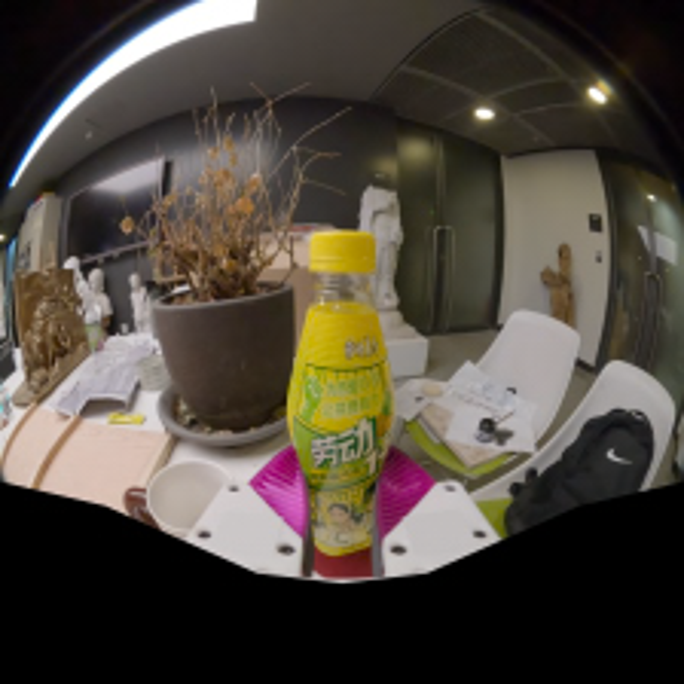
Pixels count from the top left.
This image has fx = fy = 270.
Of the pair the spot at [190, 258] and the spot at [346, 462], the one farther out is the spot at [190, 258].
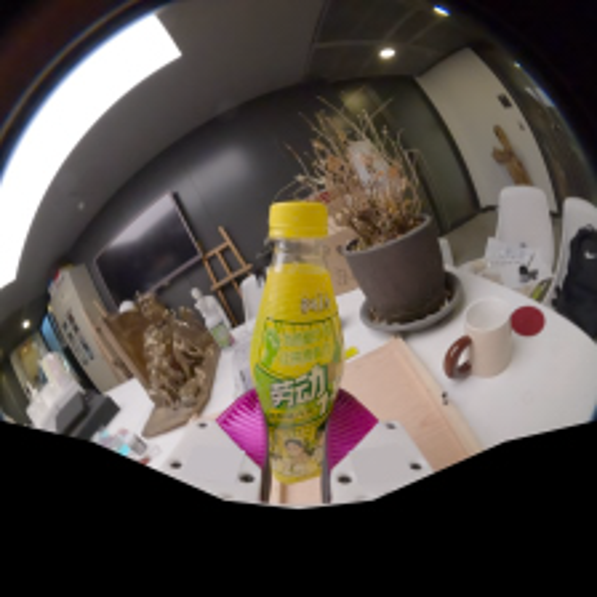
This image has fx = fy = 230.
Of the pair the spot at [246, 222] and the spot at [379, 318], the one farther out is the spot at [246, 222].
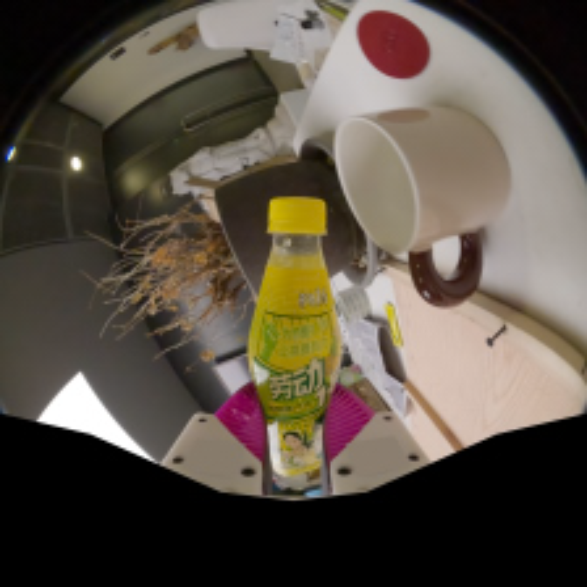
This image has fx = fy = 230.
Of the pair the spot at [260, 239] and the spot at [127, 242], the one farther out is the spot at [127, 242].
